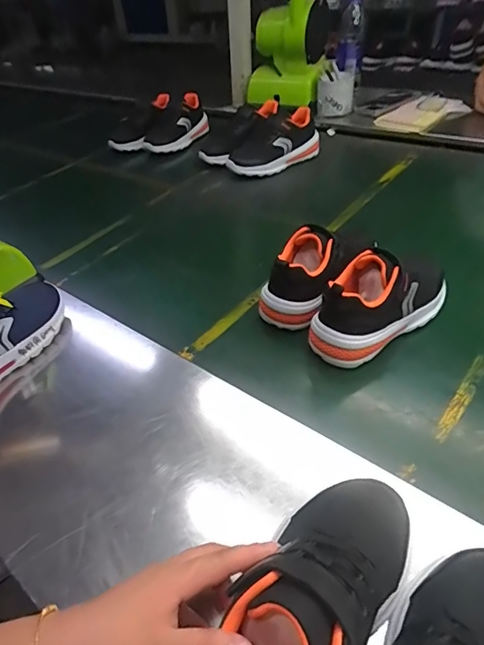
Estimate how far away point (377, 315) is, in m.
0.484
